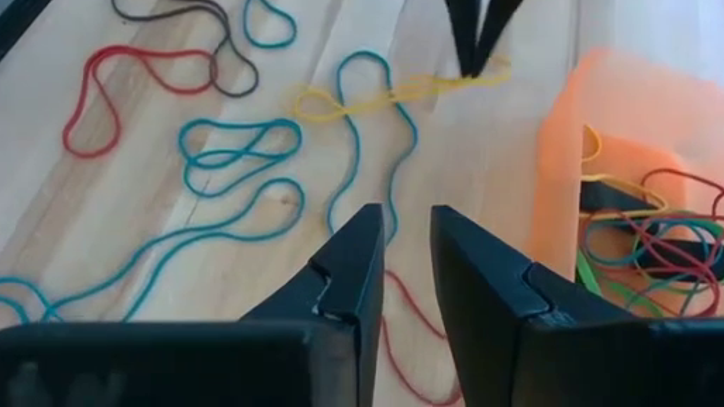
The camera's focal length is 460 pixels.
| the orange bin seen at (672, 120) left/right of gripper | Right. |
| the orange bin forward distance from tips along the gripper's pointing direction | 204 millimeters. |
